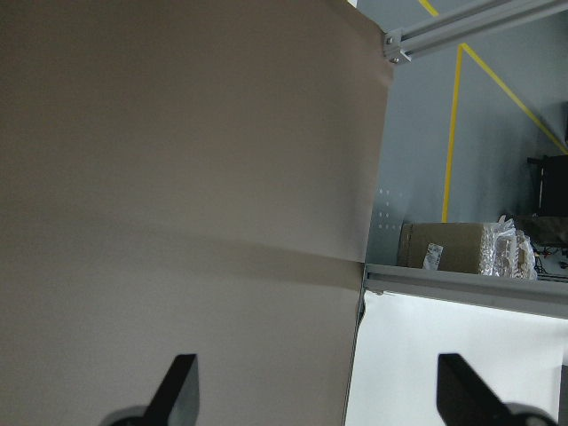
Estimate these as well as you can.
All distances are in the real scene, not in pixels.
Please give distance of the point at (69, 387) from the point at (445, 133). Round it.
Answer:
2.28 m.
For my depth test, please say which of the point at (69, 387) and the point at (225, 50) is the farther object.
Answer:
The point at (225, 50).
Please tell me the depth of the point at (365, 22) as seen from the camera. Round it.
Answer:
0.54 m.
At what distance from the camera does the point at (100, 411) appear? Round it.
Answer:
0.34 m.
